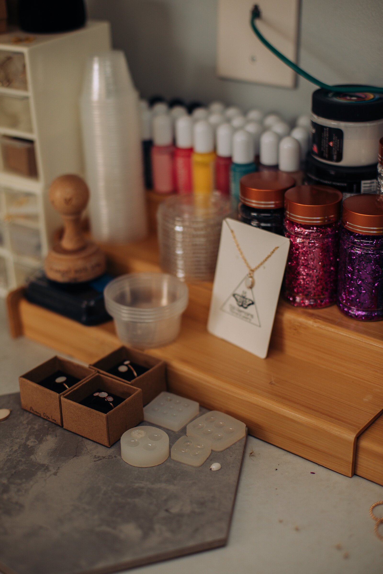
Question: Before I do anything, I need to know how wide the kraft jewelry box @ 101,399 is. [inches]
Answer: Approx. 1.9 inches

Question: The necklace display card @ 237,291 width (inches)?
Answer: Approx. 1.8 inches

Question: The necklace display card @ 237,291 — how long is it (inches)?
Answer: Approx. 3.4 inches

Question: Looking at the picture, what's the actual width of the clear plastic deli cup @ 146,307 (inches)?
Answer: Approx. 2.2 inches

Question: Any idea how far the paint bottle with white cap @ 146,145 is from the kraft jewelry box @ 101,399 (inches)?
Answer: Approx. 9.7 inches

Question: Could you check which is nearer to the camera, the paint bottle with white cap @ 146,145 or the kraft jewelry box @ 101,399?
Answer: The kraft jewelry box

